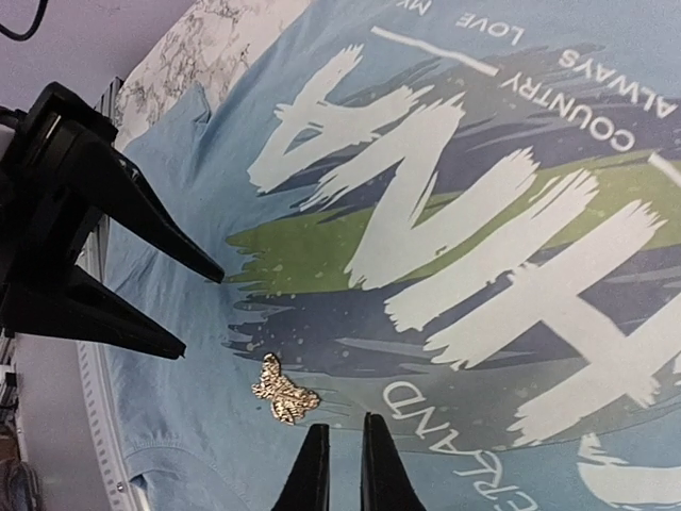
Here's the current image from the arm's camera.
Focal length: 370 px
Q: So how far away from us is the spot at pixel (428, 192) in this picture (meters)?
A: 0.173 meters
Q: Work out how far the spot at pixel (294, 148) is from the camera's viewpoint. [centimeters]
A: 22.7 centimeters
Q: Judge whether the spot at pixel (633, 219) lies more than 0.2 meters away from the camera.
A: no
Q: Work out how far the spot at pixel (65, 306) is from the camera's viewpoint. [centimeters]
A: 11.3 centimeters
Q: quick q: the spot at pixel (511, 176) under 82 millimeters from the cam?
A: no
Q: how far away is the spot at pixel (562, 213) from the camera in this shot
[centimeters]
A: 13.7 centimeters
